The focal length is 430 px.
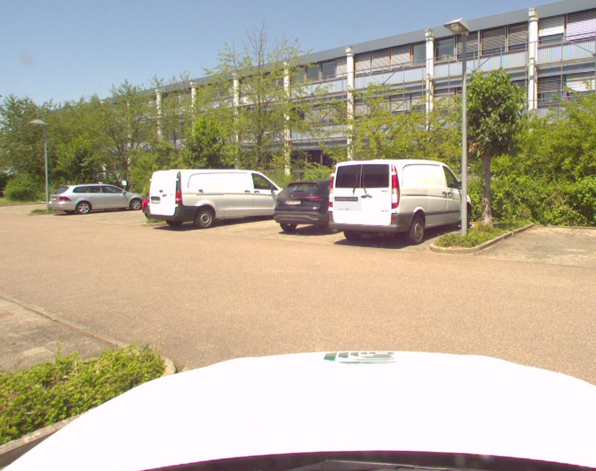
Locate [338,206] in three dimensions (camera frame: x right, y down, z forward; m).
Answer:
(0.96, -0.67, 9.69)

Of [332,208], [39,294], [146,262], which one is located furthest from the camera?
[332,208]

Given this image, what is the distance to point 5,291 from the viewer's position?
7343 millimetres

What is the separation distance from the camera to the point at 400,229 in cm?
901

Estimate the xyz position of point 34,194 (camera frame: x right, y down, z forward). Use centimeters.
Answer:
(-2023, -338, 3671)

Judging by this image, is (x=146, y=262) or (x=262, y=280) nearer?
(x=262, y=280)

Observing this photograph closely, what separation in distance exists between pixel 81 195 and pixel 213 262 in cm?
1663

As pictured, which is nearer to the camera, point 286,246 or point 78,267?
point 78,267

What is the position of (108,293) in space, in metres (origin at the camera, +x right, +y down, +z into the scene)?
(-2.63, 0.77, 6.72)

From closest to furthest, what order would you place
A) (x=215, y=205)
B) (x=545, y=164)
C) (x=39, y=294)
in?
(x=39, y=294), (x=545, y=164), (x=215, y=205)

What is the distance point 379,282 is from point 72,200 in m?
19.9

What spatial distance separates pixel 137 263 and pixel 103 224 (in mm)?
9249

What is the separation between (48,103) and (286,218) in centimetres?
3752

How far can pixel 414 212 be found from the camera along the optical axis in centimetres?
965

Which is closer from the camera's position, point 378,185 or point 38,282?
point 38,282

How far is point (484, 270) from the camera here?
6683mm

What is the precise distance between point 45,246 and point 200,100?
2280 centimetres

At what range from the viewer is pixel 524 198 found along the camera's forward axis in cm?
1209

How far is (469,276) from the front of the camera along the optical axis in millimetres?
6330

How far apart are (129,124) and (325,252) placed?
28.4m

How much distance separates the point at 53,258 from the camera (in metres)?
10.1

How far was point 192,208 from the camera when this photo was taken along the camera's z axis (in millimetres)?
13900

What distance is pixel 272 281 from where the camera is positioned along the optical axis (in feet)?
22.8
